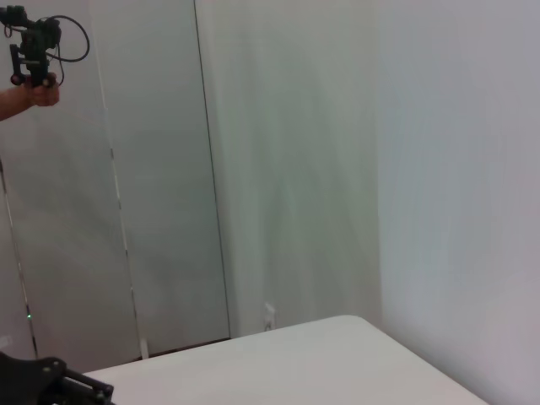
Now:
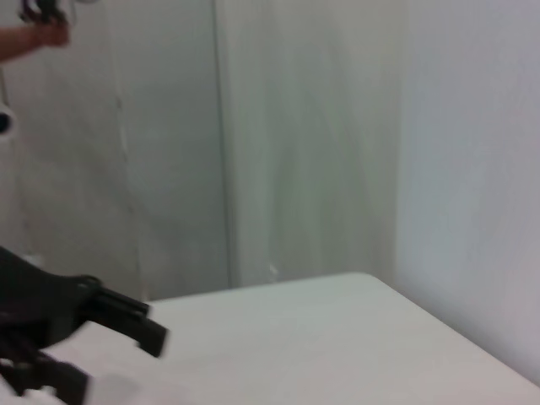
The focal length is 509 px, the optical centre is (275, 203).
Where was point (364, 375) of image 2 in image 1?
out of view
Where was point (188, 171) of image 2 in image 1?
[181, 213]
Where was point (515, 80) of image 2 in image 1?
[478, 125]
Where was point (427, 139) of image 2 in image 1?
[403, 180]
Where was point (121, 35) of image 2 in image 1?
[109, 85]
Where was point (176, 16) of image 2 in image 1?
[163, 64]
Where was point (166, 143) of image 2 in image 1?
[158, 187]
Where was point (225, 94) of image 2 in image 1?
[214, 136]
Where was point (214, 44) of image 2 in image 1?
[201, 89]
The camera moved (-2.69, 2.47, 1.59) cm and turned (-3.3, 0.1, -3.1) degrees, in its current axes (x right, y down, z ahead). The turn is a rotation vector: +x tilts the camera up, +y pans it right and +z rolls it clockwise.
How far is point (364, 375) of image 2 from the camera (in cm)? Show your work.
Same point in image 1: out of view, so can't triangulate
Depth by eye ≈ 57.9 cm
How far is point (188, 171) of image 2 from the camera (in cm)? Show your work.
Same point in image 1: (181, 213)
Lens distortion: small
Without the rotation = (181, 213) rotated by (3.3, -0.1, 3.1) degrees = (180, 179)
Parallax in x = 180 - 188 = -8 px, too small to triangulate
Depth by eye ≈ 172.0 cm
